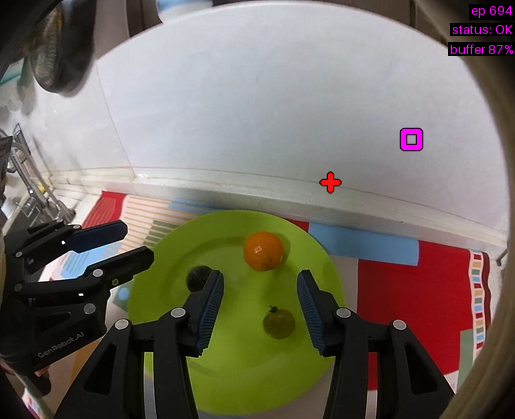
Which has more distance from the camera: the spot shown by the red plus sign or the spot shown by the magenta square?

spot shown by the red plus sign

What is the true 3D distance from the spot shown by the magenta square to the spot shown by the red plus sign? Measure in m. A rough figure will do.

0.10

